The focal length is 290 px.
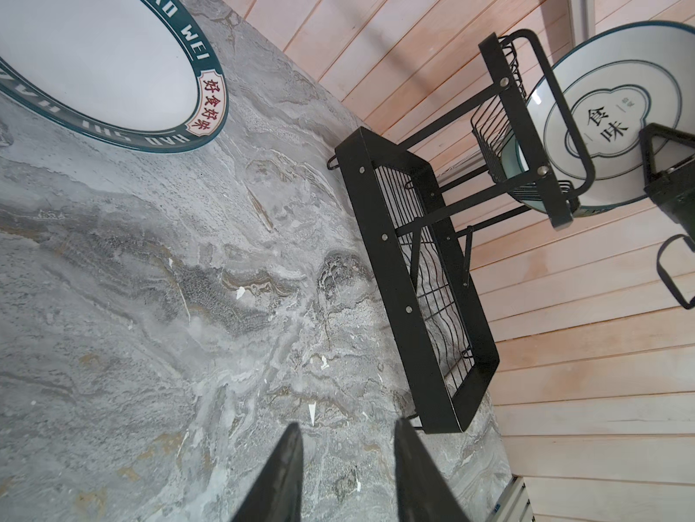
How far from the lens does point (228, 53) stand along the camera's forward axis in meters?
0.368

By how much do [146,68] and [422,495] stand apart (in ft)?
1.180

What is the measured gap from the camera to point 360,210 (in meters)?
0.416

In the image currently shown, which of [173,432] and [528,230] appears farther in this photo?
[528,230]

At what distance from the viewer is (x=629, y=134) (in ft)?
1.195

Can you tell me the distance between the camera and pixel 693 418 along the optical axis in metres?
0.521

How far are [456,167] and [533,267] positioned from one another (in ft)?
1.077

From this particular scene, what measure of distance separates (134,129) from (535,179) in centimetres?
36.8

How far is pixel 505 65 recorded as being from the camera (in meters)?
0.305

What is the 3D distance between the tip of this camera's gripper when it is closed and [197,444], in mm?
172

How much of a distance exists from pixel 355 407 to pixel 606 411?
60.3cm

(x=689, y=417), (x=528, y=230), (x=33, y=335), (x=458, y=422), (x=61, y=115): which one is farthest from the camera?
(x=528, y=230)

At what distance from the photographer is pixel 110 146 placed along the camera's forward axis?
9.13 inches

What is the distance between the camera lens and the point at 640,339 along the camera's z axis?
1.894 feet

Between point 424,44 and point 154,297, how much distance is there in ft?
1.850

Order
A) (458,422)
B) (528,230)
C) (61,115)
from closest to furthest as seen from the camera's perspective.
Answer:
1. (61,115)
2. (458,422)
3. (528,230)

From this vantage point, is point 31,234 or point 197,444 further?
point 197,444

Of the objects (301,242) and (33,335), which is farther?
(301,242)

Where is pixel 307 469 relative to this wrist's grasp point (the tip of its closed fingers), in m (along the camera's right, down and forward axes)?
(-0.036, 0.125, 0.172)

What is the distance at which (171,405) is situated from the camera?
20.4 cm

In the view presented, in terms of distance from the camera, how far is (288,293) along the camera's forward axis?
315 mm

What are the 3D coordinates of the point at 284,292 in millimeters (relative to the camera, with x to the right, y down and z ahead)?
(-67, 32, 312)

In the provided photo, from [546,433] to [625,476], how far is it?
0.442 feet

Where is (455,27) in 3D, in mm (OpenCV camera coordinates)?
(185, -372, 510)

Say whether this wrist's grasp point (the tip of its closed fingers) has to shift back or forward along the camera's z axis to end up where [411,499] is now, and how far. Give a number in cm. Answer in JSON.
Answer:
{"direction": "back", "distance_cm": 2.7}

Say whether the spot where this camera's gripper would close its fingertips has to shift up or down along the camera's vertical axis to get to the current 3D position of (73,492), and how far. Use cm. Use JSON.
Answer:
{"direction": "down", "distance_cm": 6.5}

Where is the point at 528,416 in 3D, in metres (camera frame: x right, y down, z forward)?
(0.425, 0.341, 0.674)
